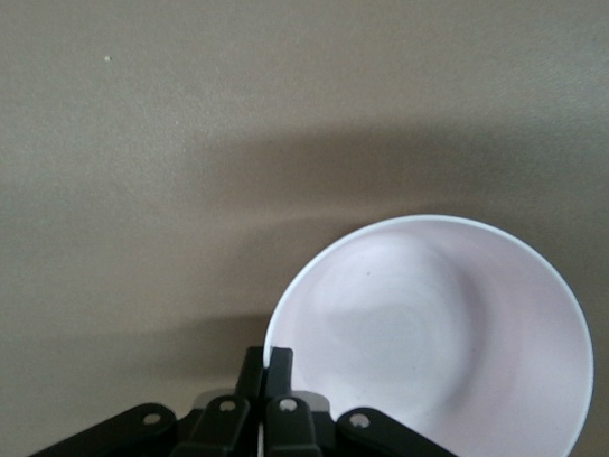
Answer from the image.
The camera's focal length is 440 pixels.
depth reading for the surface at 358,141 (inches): 6.9
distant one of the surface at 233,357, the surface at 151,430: surface at 233,357
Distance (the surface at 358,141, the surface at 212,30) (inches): 2.8
